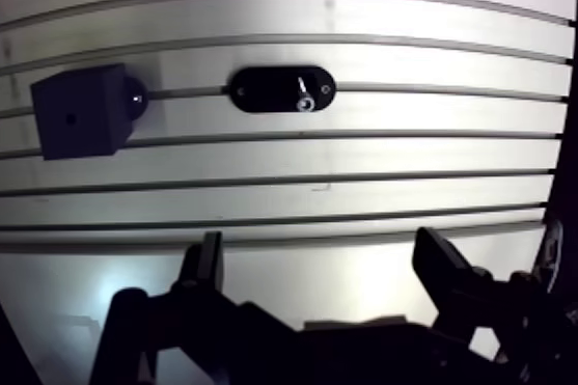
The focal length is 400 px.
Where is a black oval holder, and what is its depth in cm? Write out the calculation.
Location: (280, 89)
Edges: (226, 89), (336, 89)
Span in pixels = 336 - 226 = 110 px
Physical span ≈ 10.8 cm
Distance from the camera = focal length × physical span / span in pixels = 400 × 10.8 / 110 = 39.3 cm
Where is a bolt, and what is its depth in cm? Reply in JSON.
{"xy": [303, 97], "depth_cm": 34.3}
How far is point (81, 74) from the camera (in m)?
0.331
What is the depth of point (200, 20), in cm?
35.7
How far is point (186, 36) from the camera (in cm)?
36.3
